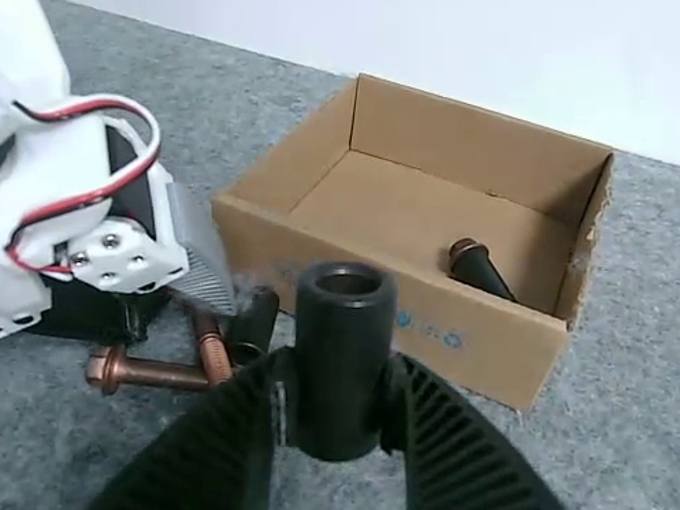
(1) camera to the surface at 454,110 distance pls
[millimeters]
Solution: 346 millimeters
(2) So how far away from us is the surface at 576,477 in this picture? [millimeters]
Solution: 228 millimeters
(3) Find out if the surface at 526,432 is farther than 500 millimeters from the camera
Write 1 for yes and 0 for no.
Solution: 0
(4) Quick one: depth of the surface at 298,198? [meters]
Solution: 0.339 meters
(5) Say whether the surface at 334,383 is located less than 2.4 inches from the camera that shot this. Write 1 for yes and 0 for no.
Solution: 0
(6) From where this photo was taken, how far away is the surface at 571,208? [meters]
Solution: 0.346 meters
